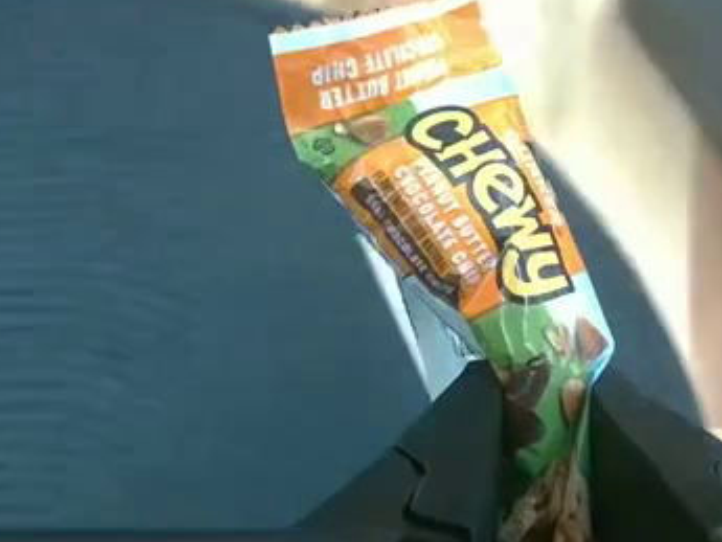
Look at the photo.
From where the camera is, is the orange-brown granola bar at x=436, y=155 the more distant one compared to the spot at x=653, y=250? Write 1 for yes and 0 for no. 0
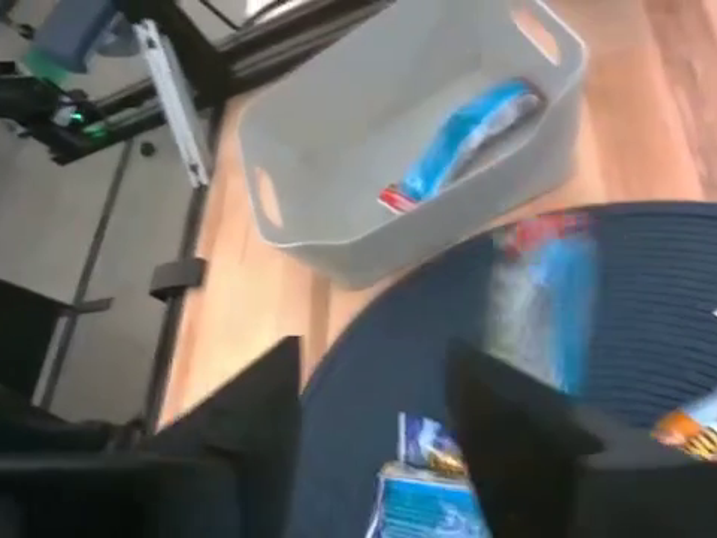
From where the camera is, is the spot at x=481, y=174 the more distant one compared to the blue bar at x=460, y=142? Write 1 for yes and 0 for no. 0
